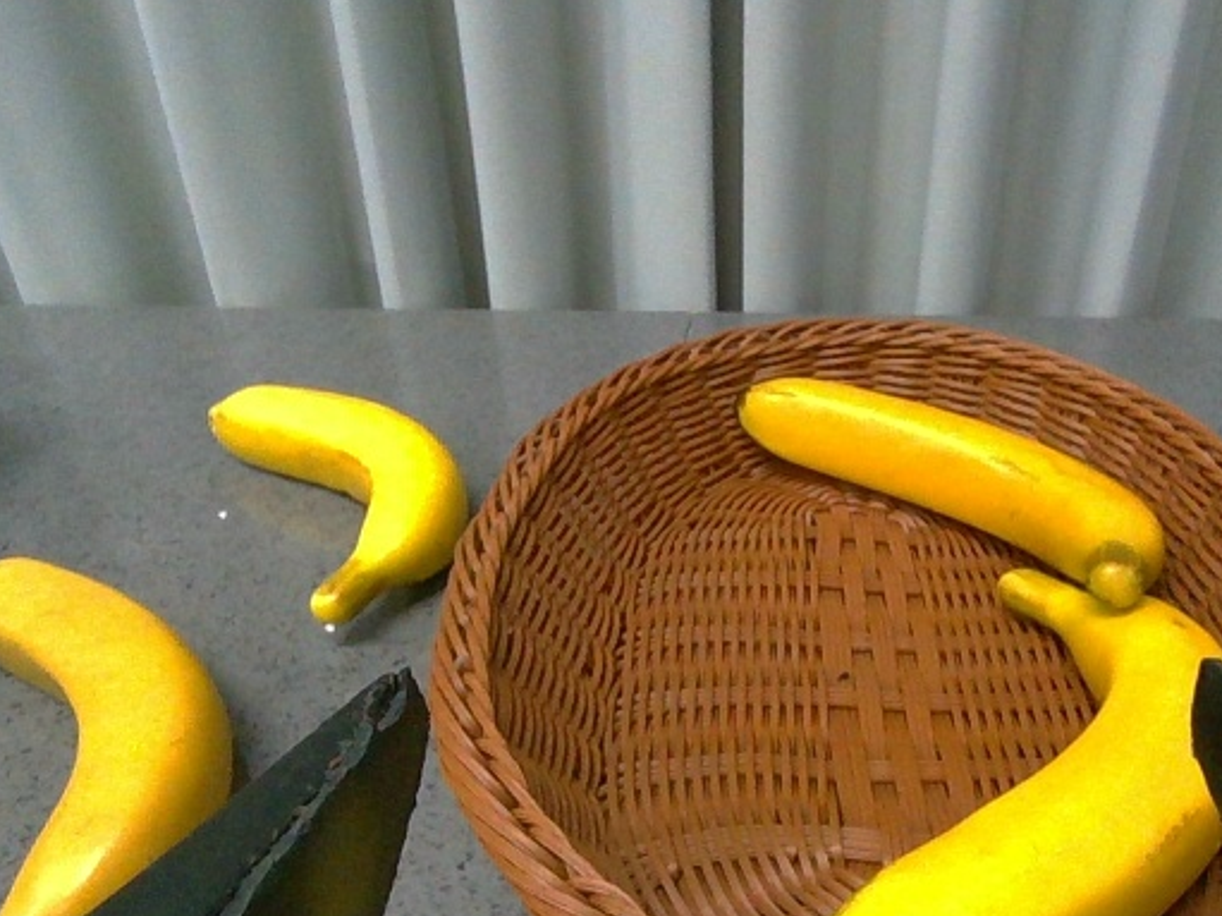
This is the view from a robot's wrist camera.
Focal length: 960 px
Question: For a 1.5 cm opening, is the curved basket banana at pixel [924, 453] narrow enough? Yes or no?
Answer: No.

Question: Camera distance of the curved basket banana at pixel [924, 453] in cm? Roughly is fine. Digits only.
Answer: 37

